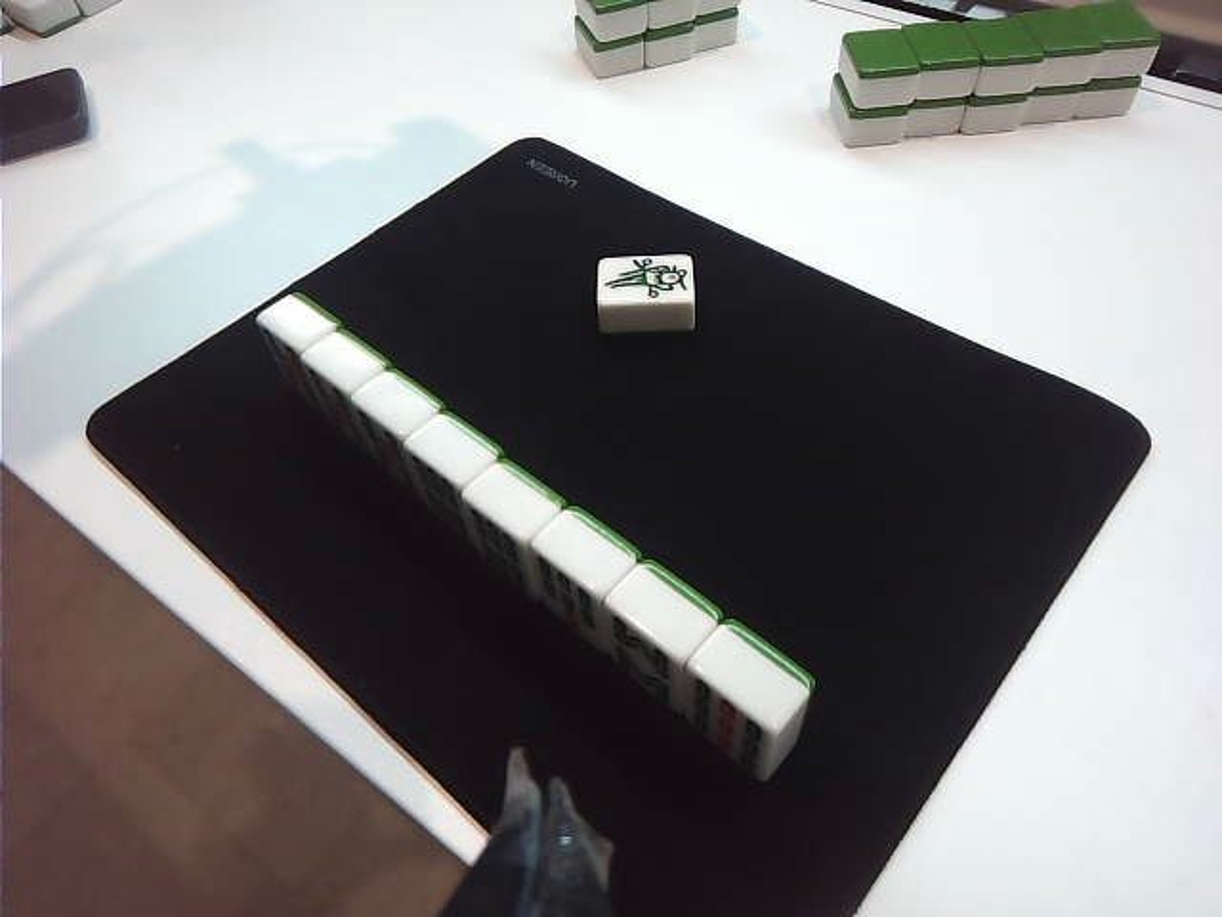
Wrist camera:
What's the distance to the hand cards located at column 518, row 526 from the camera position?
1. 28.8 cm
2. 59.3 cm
1
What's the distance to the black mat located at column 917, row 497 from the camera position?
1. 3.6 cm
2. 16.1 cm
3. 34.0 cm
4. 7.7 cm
3
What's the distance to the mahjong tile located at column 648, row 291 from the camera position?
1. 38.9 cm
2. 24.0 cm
1
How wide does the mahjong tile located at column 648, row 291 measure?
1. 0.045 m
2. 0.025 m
1
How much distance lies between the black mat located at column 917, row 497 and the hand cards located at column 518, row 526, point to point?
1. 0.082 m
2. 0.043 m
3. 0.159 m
3
